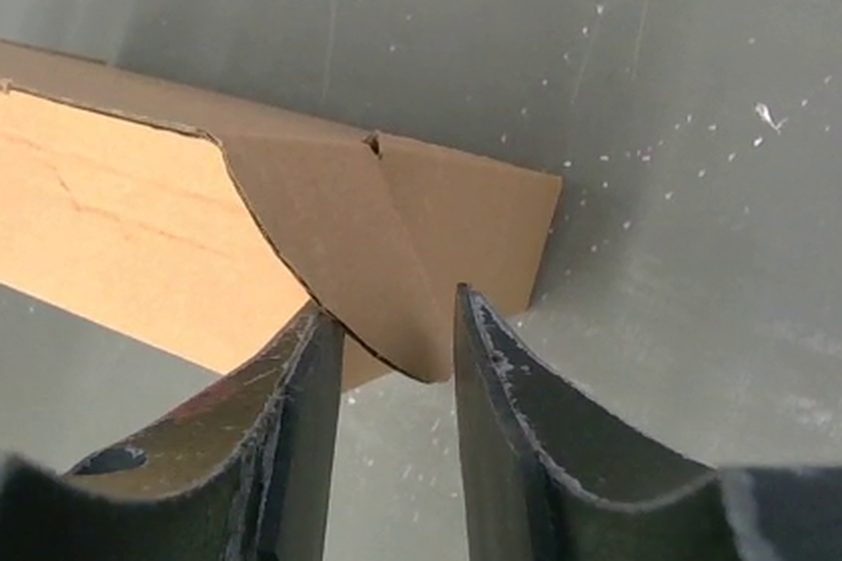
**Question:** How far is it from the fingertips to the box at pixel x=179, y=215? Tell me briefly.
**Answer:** Looks like 6.5 cm.

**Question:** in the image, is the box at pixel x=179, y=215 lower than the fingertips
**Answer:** No.

